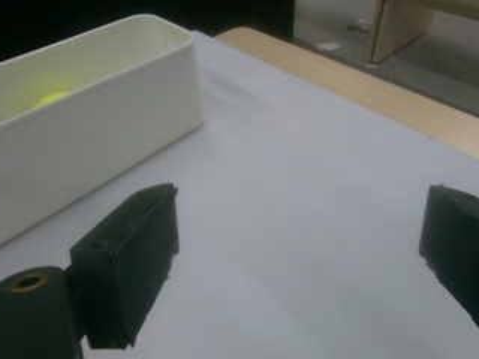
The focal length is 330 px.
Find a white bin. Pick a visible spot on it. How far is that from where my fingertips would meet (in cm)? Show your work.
Where the fingertips would meet: pixel (294, 198), depth ≈ 11.2 cm
White bin: pixel (36, 154), depth ≈ 24.2 cm
Ahead = object depth - fingertip depth = 24.2 - 11.2 = 13.0 cm
Right of the fingertips ≈ -18.3 cm
Down from the fingertips ≈ -2.5 cm
Straight-line distance = √(ahead² + right² + down²) = √(13.0² + (-18.3)² + (-2.5)²) = 22.6 cm
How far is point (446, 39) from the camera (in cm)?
186.8
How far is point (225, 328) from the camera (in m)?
0.216
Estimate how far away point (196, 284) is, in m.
0.236
